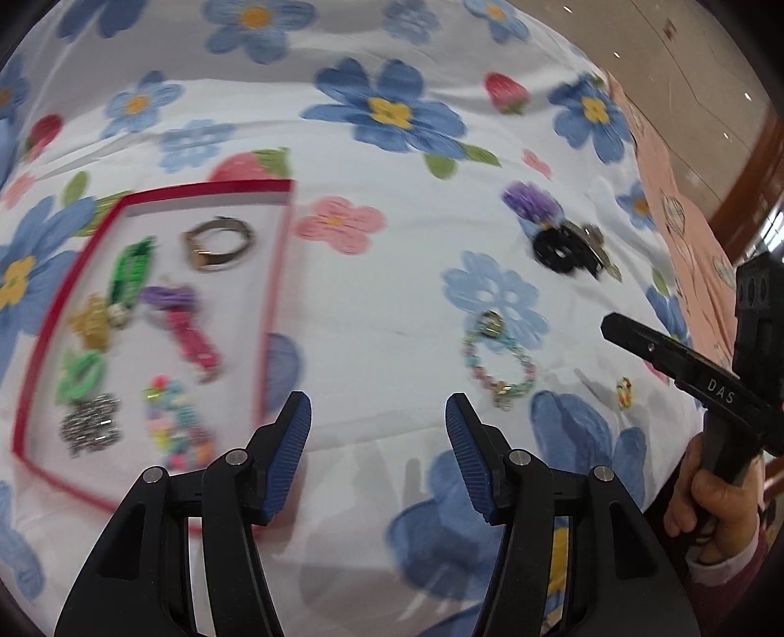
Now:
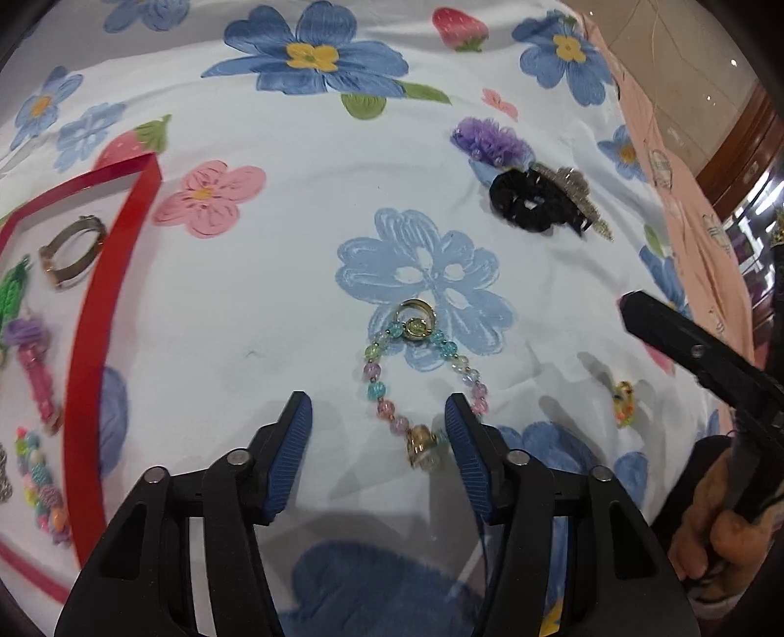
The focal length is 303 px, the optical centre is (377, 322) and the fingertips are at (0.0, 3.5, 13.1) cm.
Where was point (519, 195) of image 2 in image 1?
[553, 247]
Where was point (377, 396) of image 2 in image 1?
[473, 364]
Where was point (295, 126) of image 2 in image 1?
[395, 179]
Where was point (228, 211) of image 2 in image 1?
[361, 238]
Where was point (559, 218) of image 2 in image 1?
[580, 263]
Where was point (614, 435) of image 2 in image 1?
[617, 414]
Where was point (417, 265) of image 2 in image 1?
[489, 290]
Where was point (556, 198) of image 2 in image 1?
[579, 248]
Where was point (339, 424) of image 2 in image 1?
[454, 379]
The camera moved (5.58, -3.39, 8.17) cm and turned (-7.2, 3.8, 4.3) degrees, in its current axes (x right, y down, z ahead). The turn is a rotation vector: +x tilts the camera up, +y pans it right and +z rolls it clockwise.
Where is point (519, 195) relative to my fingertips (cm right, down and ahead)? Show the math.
Match in image 1: (553, 247)
Lens distortion: too large to triangulate
Depth: about 22.1 cm
Right of the camera: about 12.1 cm
Down from the camera: about -10.8 cm
Offset = (right, down, depth) - fingertips = (12.1, -10.8, 22.1) - (0.0, 3.5, 13.1) = (12.1, -14.3, 9.0) cm
Between the fingers? no
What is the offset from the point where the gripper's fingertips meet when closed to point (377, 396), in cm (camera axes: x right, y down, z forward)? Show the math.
Match in image 1: (473, 364)
Lens distortion: small
Without the rotation = (473, 364) rotated by (7.2, -3.8, -4.3) degrees = (452, 319)
Shift in y = 319 - 396 = -77 px
Pixels from centre = 319 - 322 = -3 px
Depth = (focal length * move down - pixels from centre * move ahead) / shift = (303 * (-3.39) - (-3) * 8.17) / (-77) = (-1027.17 - (-24.51)) / (-77) = -1002.66 / (-77) = 13.0 cm
Right of the camera = (x - centre x) * depth / focal length = (377 - 377) * 13.0 / 303 = 0.0 cm
Down from the camera = (y - centre y) * depth / focal length = (396 - 322) * 13.0 / 303 = 3.2 cm
Offset = (right, down, depth) - fingertips = (0.0, 3.2, 13.0) - (0.0, 3.5, 13.1) = (0.0, -0.3, -0.1) cm
Between the fingers? yes
